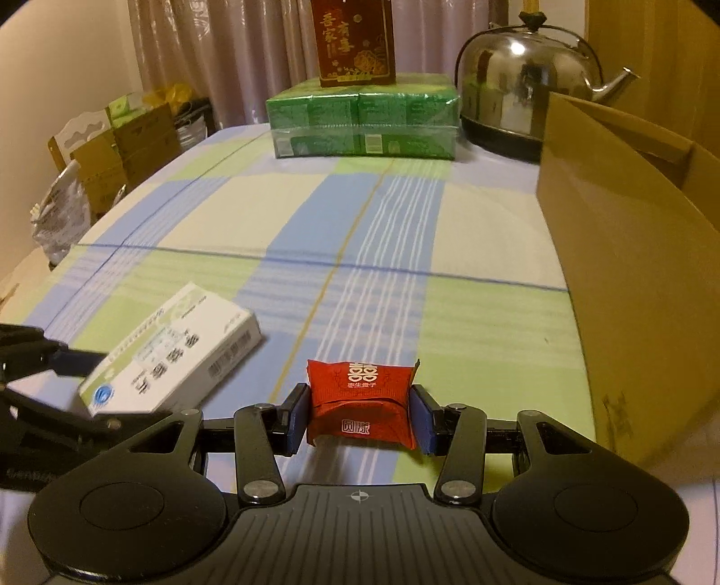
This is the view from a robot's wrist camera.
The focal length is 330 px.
At what distance from the camera does the spot at [192, 400] appear (mm)?
Answer: 177
At what distance from the camera does the spot at [177, 140] appear (mm)?
Answer: 1130
At what distance from the camera does the spot at [443, 206] appear (mm)?
Answer: 323
At what distance from the camera does the spot at [374, 317] appear (mm)?
Answer: 227
